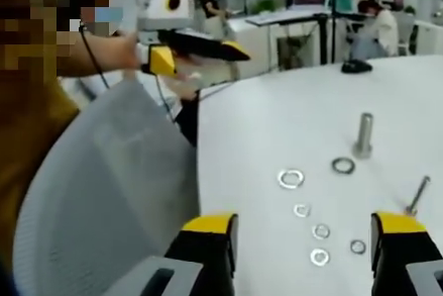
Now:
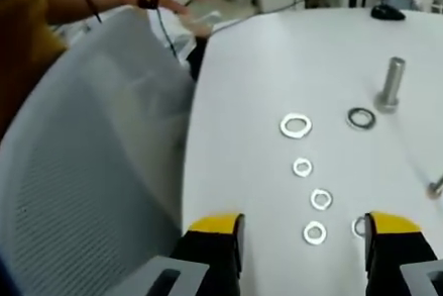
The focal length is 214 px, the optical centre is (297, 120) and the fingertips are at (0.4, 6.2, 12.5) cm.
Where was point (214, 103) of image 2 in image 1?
[217, 166]
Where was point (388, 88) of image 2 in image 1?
[361, 138]
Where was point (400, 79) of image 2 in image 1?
[371, 130]
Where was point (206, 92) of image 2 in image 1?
[207, 157]
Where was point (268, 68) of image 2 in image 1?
[259, 131]
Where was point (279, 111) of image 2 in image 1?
[273, 167]
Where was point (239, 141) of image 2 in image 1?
[245, 195]
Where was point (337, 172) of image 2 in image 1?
[330, 210]
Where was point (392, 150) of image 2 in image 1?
[371, 186]
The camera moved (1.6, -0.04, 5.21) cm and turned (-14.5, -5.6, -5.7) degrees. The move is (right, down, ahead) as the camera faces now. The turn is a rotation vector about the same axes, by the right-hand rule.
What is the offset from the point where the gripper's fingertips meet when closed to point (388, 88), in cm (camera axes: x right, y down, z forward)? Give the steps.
Match in image 1: (361, 138)
Lens distortion: small
With the camera's turn undone = (361, 138) rotated by (14.5, 5.6, 5.7) degrees = (386, 91)
Shift in y = 91 − 88 = 3 px, too small to triangulate
Depth ≈ 22.9 cm
Right of the camera ≈ 10.4 cm
Down from the camera ≈ -3.7 cm
From the fingertips = (right, down, depth) − fingertips = (10.4, -3.7, 22.9) − (0.4, 6.2, 12.5) = (10.0, -9.9, 10.4) cm
Would closing now pinch that exact spot? no
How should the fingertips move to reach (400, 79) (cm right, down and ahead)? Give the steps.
Match in image 1: (371, 130)
Lens distortion: too large to triangulate
Depth ≈ 21.6 cm
Right of the camera ≈ 11.5 cm
Down from the camera ≈ -4.6 cm
From the fingertips = (right, down, depth) − fingertips = (11.5, -4.6, 21.6) − (0.4, 6.2, 12.5) = (11.1, -10.8, 9.1) cm
Would closing now pinch that exact spot? no
